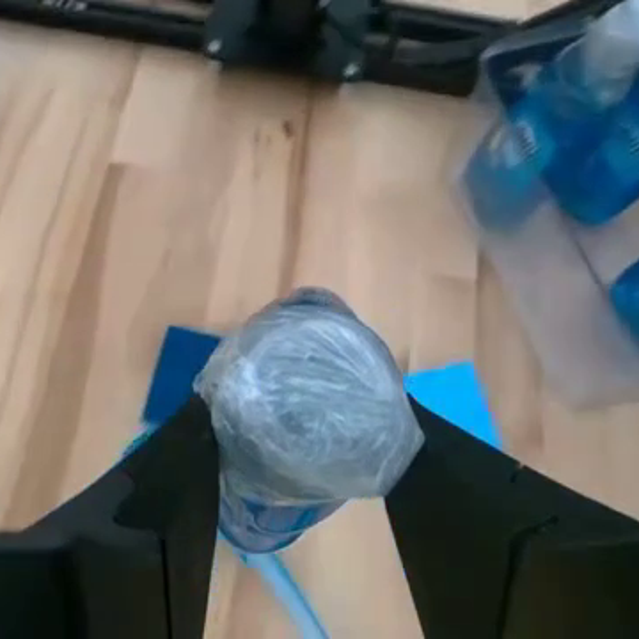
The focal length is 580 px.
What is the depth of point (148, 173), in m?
0.423
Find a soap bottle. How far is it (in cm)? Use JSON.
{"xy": [552, 125], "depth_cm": 34.1}
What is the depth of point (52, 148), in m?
0.425
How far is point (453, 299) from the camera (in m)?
0.404
